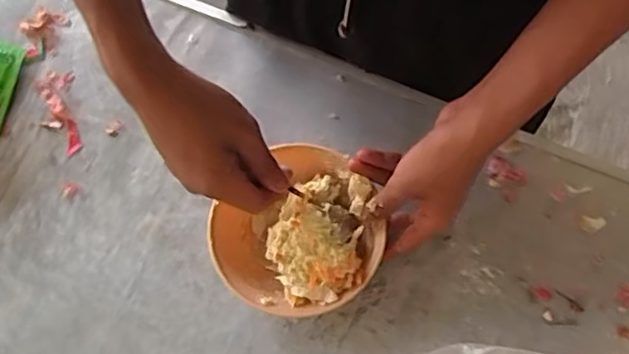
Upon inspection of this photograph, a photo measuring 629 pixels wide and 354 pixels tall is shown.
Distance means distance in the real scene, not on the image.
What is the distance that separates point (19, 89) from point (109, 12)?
245 mm

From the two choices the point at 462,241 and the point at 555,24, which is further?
the point at 462,241

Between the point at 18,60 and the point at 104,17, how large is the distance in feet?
0.817

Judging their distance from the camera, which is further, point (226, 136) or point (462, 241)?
point (462, 241)

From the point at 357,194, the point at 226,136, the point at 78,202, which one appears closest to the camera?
the point at 226,136

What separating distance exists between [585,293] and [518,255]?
0.226ft

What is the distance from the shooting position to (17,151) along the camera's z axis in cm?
57.7

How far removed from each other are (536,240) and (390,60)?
0.217 metres

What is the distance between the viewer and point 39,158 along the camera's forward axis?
1.890 feet

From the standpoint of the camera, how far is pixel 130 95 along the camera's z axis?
404 millimetres

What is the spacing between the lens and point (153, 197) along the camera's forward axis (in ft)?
1.849

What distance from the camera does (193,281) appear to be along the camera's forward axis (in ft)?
1.768

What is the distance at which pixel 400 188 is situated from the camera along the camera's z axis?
0.448 meters

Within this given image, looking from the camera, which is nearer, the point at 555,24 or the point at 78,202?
the point at 555,24

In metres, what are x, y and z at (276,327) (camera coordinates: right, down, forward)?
(-0.032, 0.136, 0.522)

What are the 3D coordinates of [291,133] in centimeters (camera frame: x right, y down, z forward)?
(-2.0, -4.1, 57.0)

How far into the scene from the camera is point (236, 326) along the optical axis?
526 mm

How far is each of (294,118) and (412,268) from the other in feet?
0.599

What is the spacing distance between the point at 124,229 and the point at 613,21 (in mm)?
437

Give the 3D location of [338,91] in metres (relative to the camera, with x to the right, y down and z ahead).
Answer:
(0.025, -0.082, 0.579)

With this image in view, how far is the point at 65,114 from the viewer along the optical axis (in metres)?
0.580

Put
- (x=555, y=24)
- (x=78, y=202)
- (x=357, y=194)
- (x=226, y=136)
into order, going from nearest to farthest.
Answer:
(x=555, y=24), (x=226, y=136), (x=357, y=194), (x=78, y=202)

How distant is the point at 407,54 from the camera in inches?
20.00
